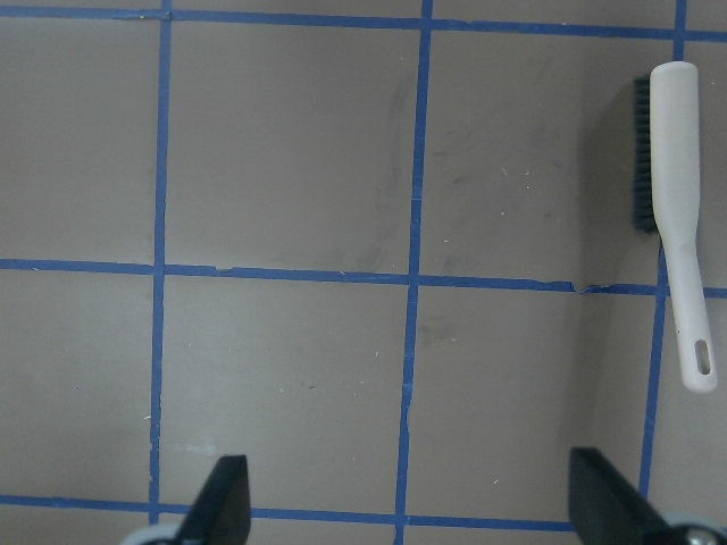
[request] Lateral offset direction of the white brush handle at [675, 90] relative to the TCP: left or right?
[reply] right
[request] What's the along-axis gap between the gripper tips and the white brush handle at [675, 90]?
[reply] 12.0in
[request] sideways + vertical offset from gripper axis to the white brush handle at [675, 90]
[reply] 9.7in right, 7.2in up
